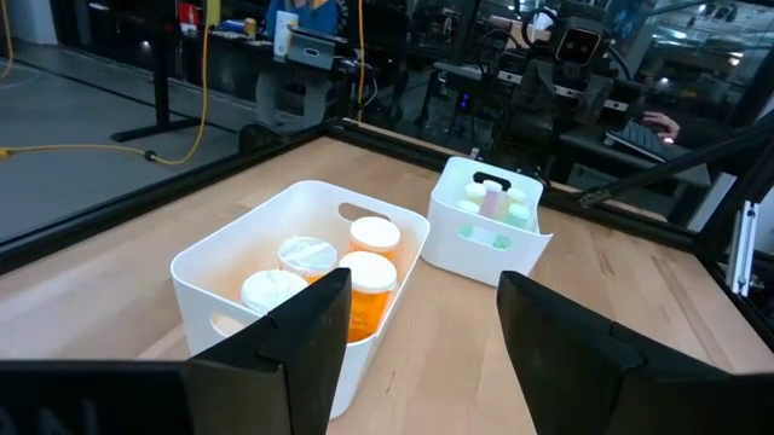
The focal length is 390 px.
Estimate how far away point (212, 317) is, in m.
0.24
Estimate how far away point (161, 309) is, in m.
0.32
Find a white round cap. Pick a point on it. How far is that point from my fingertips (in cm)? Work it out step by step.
Where the fingertips would meet: at (426, 290), depth ≈ 11.0 cm
White round cap: at (375, 231), depth ≈ 36.1 cm
Ahead = object depth − fingertip depth = 36.1 − 11.0 = 25.1 cm
Right of the fingertips ≈ -2.4 cm
Down from the fingertips ≈ -1.0 cm
Distance = √(ahead² + right² + down²) = √(25.1² + (-2.4)² + (-1.0)²) = 25.2 cm
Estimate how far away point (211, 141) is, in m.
3.03
